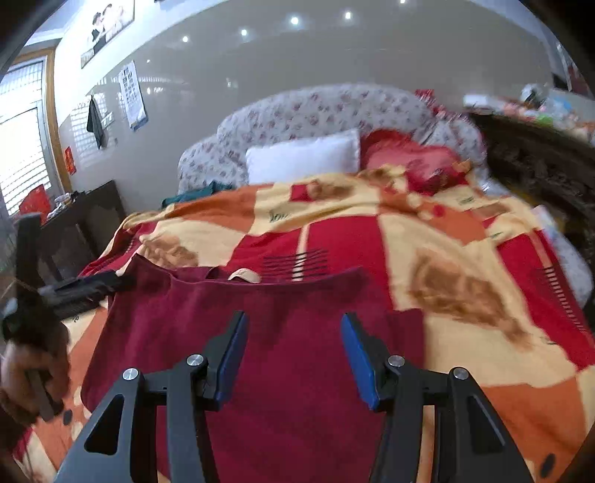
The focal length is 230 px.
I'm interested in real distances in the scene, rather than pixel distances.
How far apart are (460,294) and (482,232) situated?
14.8 centimetres

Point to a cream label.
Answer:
(244, 276)

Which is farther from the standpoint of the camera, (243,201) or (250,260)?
(243,201)

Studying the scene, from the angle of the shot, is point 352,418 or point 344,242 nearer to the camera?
point 352,418

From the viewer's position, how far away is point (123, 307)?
0.789 ft

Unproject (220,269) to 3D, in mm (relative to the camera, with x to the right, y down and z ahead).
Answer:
(-103, 18, 314)

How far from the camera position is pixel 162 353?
0.622ft

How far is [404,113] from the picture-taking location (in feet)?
2.096

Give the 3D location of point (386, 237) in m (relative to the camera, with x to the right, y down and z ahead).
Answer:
(0.137, -0.028, 0.317)

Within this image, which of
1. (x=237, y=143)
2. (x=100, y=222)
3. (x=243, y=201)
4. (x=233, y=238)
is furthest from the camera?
(x=100, y=222)

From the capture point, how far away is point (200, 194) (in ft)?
2.623

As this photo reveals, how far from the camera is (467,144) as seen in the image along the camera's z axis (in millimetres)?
601

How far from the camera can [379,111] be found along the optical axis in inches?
25.80

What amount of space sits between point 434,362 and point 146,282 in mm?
344

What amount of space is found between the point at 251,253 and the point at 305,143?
0.512 metres

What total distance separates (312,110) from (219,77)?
0.636 metres

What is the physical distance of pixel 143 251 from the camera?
0.405 meters

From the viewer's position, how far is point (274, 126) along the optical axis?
0.753 metres
